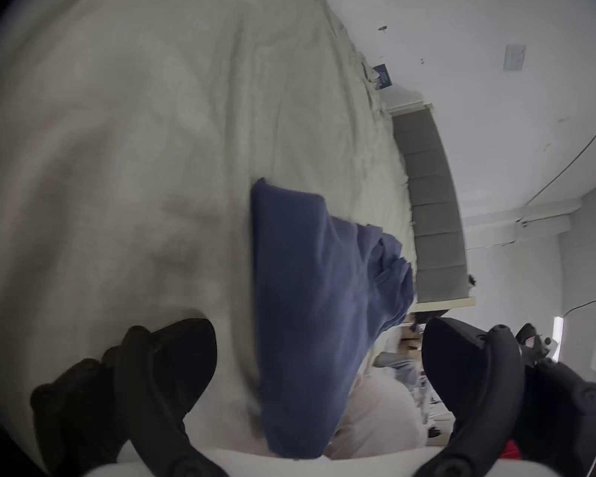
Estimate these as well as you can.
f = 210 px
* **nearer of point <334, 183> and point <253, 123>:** Point <253, 123>.
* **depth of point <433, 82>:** 85.8 centimeters.
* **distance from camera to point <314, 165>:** 19.3 centimeters.
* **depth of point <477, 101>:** 87.9 centimeters.
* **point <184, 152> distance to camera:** 8.3 centimeters.
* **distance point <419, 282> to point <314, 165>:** 93.9 centimeters.
